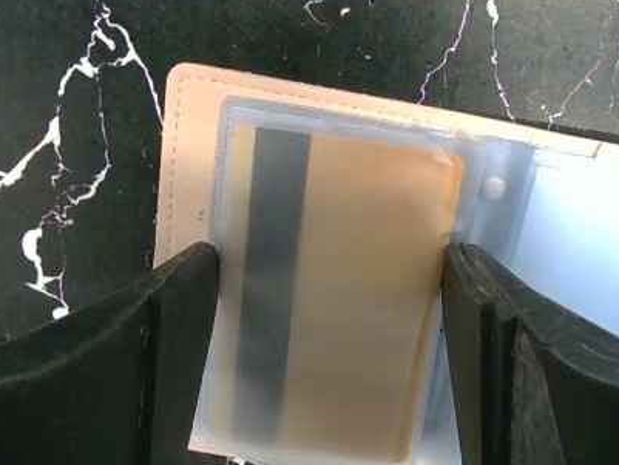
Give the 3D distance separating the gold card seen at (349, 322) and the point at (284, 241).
About 2.7 centimeters.

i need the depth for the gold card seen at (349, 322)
Maybe 15.6 centimeters.

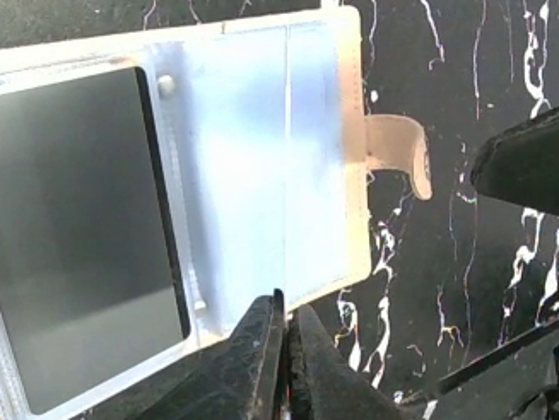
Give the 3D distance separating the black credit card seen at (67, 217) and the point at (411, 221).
About 15.8 centimeters.

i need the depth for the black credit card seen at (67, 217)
Maybe 17.6 centimeters.

